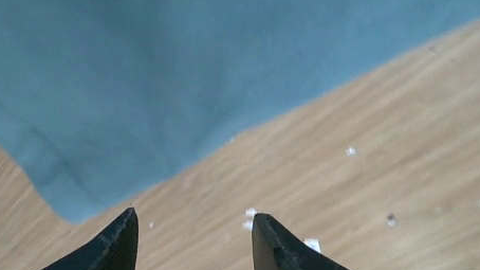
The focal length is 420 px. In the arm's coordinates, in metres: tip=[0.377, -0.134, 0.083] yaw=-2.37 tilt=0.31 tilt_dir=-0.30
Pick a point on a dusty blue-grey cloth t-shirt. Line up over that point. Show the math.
Dusty blue-grey cloth t-shirt: at (111, 43)
Spot straight below the gripper: (219, 124)
Offset right in the picture ≈ -0.050 m
Offset up in the picture ≈ 0.039 m
Picture right, in the arm's axes = (cos(yaw), sin(yaw)) = (cos(-2.37), sin(-2.37)) = (-0.717, -0.697)
Picture up, in the arm's axes = (-sin(yaw), cos(yaw)) = (0.697, -0.717)
Move = offset right × picture right + offset up × picture up = -0.050 × (-0.717, -0.697) + 0.039 × (0.697, -0.717) = (0.063, 0.007) m
Goal = tip + move = (0.377, -0.134) + (0.063, 0.007) = (0.440, -0.127) m
Distance to move = √(0.063² + 0.007²) = 0.063 m
Lined up to begin with (within 0.02 m)? 0.063 ≥ 0.02, so no
